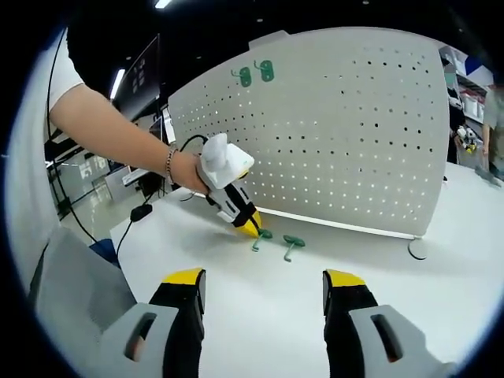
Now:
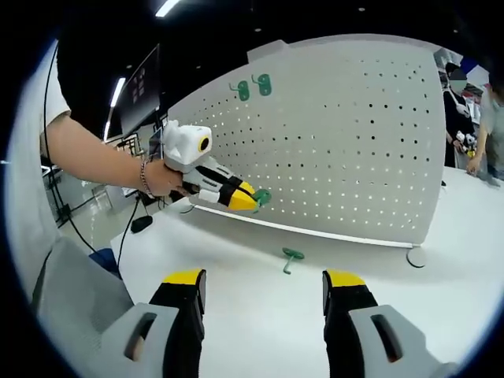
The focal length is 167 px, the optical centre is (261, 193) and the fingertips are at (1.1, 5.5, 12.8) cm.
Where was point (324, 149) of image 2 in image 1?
[327, 135]
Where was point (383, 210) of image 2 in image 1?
[386, 199]
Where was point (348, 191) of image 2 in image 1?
[350, 179]
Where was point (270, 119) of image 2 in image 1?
[272, 105]
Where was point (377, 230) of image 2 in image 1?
[379, 219]
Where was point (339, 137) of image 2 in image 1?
[343, 124]
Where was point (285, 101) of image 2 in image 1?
[288, 87]
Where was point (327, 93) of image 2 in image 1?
[331, 79]
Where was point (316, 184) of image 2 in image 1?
[318, 171]
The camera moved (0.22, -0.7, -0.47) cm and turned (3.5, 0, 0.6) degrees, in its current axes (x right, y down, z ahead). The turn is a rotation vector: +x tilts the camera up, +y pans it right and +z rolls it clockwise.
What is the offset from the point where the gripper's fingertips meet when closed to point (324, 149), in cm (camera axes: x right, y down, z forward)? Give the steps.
In image 1: (327, 135)
Lens distortion: small
Without the rotation = (327, 135) rotated by (-3.5, 0, -0.6) degrees = (325, 146)
Disparity in y = 146 - 149 = -3 px, too small to triangulate
Depth ~ 26.3 cm
Right of the camera ~ 10.9 cm
Down from the camera ~ -7.6 cm
From the fingertips = (right, down, depth) - fingertips = (10.9, -7.6, 26.3) - (1.1, 5.5, 12.8) = (9.8, -13.1, 13.5) cm
Between the fingers? no
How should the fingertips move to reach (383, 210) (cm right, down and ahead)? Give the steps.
In image 1: (386, 199)
Lens distortion: too large to triangulate
Depth ~ 24.0 cm
Right of the camera ~ 22.1 cm
Down from the camera ~ 3.1 cm
From the fingertips = (right, down, depth) - fingertips = (22.1, 3.1, 24.0) - (1.1, 5.5, 12.8) = (21.0, -2.4, 11.2) cm
Between the fingers? no
